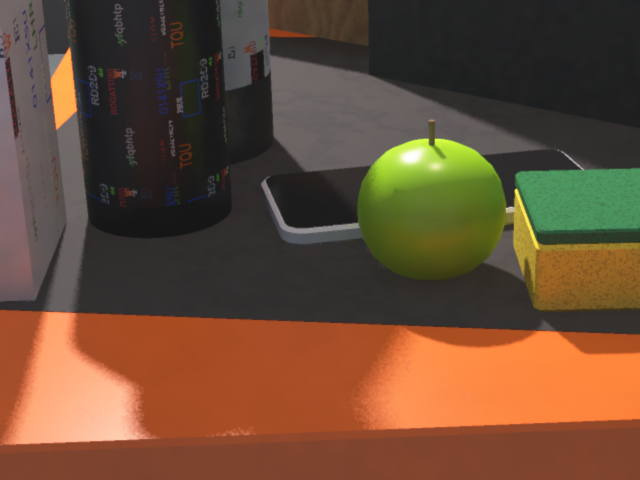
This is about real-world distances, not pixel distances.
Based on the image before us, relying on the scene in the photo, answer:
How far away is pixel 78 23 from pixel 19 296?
4.80 inches

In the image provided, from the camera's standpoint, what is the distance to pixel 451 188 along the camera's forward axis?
19.70 inches

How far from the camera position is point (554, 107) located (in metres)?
0.738

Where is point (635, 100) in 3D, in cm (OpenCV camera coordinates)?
(17.2, -7.6, 70.3)

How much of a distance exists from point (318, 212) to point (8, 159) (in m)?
0.147

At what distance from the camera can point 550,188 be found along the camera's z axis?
1.732 feet

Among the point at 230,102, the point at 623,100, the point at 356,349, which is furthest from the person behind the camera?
the point at 623,100

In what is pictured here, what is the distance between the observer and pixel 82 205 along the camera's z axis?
2.044 ft

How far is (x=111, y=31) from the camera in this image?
547 millimetres

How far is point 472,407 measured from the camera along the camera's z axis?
438mm

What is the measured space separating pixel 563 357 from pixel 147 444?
15.4cm

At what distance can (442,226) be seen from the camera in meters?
0.500

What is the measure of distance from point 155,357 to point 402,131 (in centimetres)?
27.8

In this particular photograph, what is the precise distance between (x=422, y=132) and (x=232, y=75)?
11.8 centimetres

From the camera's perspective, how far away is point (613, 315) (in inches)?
19.60

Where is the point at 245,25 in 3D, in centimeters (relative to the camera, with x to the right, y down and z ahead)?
(-3.8, -10.8, 65.1)

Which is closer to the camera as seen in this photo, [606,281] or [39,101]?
[606,281]

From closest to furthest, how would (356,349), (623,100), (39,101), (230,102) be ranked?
1. (356,349)
2. (39,101)
3. (230,102)
4. (623,100)

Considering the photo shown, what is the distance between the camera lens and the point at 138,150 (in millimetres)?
566

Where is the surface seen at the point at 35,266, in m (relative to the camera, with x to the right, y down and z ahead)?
(-0.116, 0.011, 0.527)

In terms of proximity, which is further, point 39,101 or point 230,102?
point 230,102

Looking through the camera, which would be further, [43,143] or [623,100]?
[623,100]

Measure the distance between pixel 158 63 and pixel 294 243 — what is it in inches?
3.85
